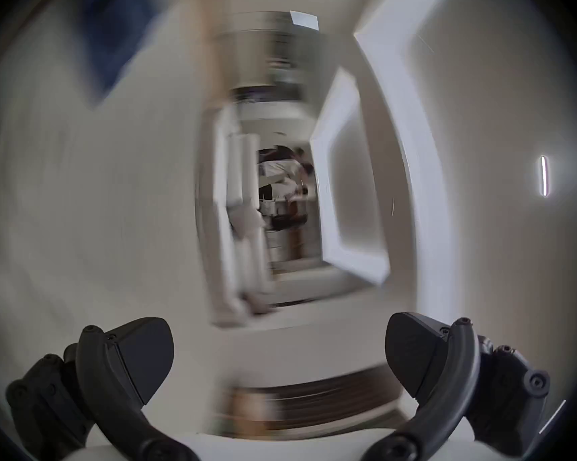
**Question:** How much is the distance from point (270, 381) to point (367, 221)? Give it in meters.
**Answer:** 2.97 m

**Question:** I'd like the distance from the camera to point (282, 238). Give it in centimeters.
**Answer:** 613 cm

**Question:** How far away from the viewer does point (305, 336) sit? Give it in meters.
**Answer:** 1.76 m

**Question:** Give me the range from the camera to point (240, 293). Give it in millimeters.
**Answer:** 2067 mm

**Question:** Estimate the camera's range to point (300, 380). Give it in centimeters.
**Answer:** 173 cm

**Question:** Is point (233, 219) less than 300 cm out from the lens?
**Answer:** Yes

